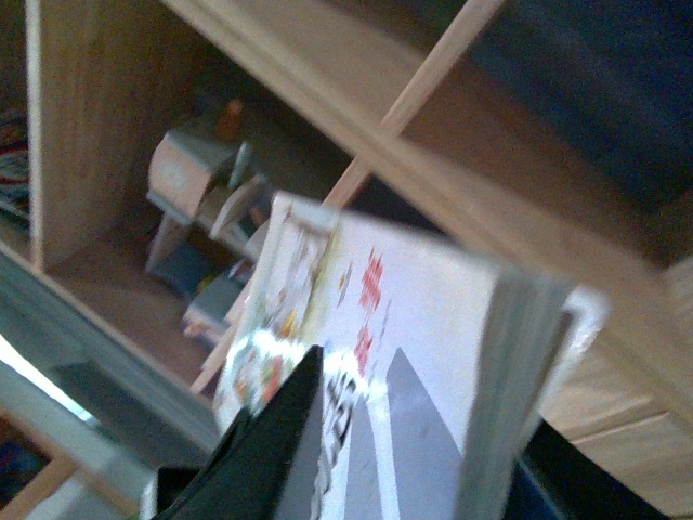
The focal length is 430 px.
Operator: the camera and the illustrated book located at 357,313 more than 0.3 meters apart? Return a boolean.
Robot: false
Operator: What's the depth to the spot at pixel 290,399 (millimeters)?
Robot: roughly 78 millimeters
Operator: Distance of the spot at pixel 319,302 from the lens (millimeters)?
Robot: roughly 148 millimeters
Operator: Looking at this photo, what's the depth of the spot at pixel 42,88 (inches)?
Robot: roughly 17.3 inches
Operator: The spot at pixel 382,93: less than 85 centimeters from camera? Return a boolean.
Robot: true
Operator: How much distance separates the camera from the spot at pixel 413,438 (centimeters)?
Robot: roughly 9.0 centimeters
